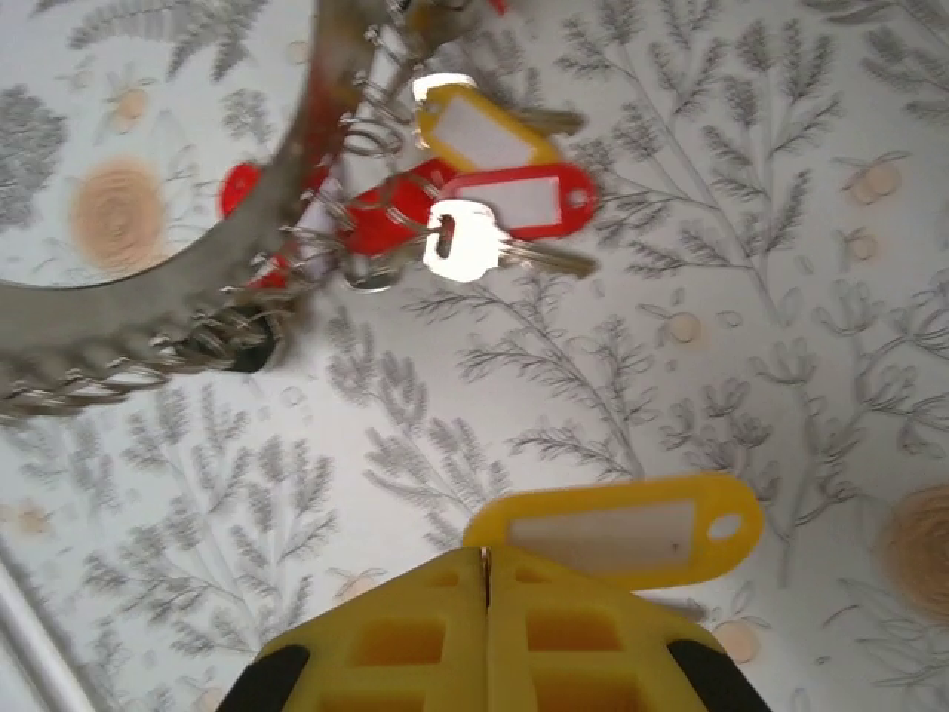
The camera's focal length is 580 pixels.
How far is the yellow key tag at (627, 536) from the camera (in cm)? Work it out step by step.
Actual size: about 4.0 cm
Edges: (519, 548), (762, 522)
Size in pixels = sqrt((762 - 519)^2 + (548 - 522)^2) = 244 px
Depth = focal length * actual size / size in pixels = 580 * 4.0 / 244 = 9.5 cm
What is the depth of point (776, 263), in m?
0.170
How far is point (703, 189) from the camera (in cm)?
17.5
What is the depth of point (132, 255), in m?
0.210
